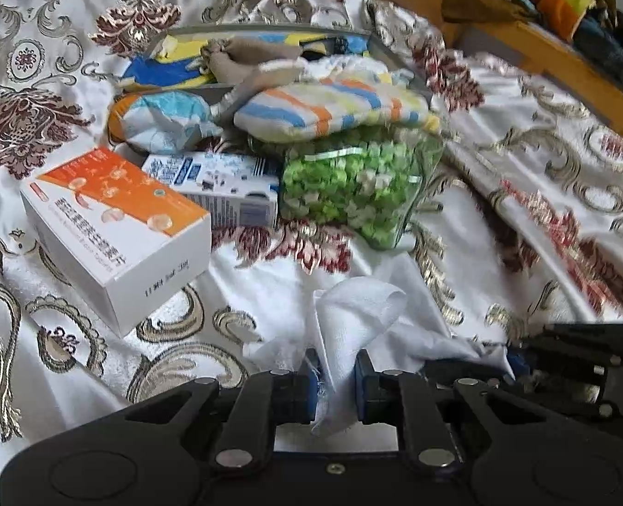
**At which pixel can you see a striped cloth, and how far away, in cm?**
column 332, row 108, 23.0 centimetres

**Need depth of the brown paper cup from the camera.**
The camera can't see the brown paper cup from here.

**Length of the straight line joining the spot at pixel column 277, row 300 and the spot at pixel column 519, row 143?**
My estimate is 37.3 centimetres.

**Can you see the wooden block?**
no

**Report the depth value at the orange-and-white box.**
Estimated at 16.5 centimetres.

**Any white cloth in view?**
yes

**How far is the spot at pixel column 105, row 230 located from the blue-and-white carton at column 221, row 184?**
That's roughly 10.1 centimetres.

